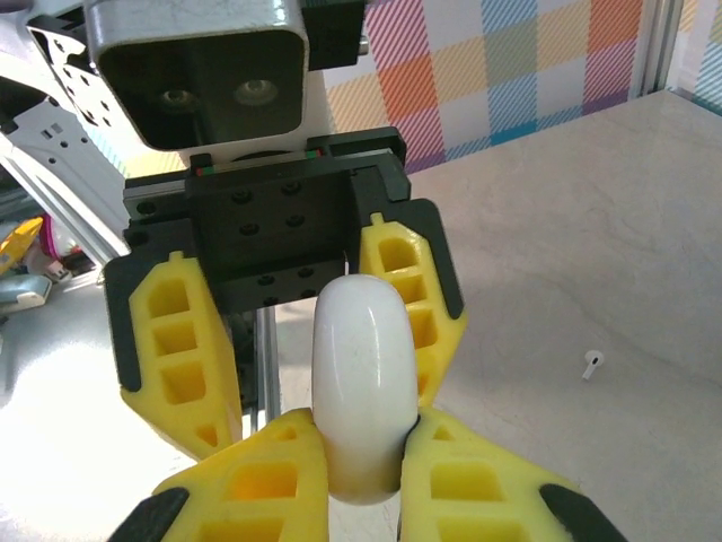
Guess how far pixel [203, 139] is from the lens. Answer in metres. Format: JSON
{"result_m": 0.114}

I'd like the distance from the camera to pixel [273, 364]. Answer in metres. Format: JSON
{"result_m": 0.543}

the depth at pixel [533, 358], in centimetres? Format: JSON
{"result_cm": 45.7}

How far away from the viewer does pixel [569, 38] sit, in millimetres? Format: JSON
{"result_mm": 717}

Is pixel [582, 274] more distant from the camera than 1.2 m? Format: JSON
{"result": false}

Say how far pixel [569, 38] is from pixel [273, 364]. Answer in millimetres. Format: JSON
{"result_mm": 689}

